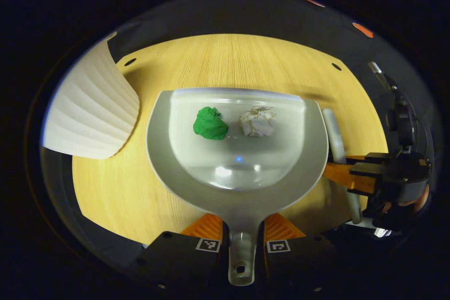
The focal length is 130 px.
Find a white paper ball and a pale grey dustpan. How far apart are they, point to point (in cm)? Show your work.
White paper ball: at (258, 121), depth: about 16.6 cm
Pale grey dustpan: at (238, 196), depth: about 14.6 cm
Gap across the image: about 10.6 cm
Depth gap = 16.6 - 14.6 = 2.0 cm
Distance = sqrt(gap across the image^2 + depth gap^2) = sqrt(10.6^2 + 2.0^2) = 10.8 cm
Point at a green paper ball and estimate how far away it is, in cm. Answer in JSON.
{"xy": [210, 123], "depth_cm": 15.7}
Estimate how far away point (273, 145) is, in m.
0.172
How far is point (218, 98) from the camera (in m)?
0.165
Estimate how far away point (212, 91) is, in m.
0.158
